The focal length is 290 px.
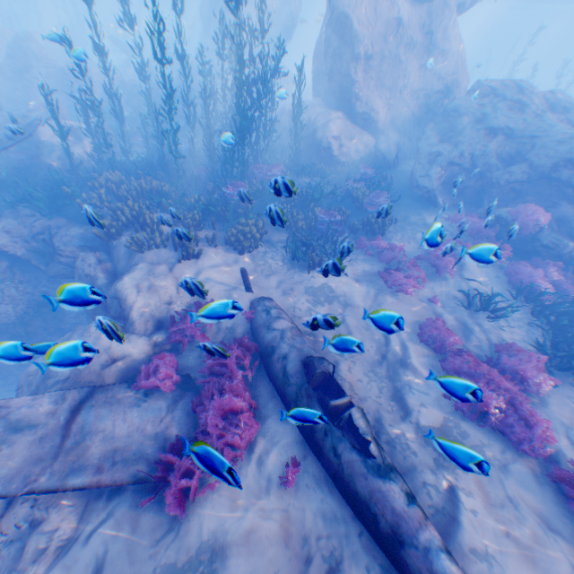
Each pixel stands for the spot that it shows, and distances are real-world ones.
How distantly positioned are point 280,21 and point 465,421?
113 ft

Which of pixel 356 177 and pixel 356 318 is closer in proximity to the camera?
pixel 356 318

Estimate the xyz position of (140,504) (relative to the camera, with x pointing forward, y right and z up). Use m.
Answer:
(5.10, -2.61, -3.87)

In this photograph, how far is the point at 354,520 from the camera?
4.67 m

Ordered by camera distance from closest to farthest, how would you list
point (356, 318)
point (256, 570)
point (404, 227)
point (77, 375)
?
1. point (256, 570)
2. point (77, 375)
3. point (356, 318)
4. point (404, 227)

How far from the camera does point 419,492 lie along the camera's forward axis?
16.6ft

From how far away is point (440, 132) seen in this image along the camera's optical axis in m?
14.7

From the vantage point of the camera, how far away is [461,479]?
17.3ft

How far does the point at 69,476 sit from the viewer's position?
15.7ft

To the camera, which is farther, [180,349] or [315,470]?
[180,349]

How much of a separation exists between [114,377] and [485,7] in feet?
259

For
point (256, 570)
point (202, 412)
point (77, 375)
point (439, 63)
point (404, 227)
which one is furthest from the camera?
point (439, 63)

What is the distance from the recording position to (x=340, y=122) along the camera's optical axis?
50.6 ft

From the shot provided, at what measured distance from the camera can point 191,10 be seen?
171ft

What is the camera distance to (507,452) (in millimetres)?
5773

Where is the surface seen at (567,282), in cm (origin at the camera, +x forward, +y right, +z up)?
(1071, 1046, 15)

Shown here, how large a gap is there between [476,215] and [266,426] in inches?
475

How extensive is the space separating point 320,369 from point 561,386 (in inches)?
267

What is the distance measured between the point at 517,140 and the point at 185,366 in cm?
1691

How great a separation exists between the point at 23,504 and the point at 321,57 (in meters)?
23.4

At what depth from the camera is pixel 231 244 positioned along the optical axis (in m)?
10.7

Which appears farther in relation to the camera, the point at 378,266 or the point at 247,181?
the point at 247,181

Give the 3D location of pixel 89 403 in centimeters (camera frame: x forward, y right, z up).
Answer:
(589, -406, -238)
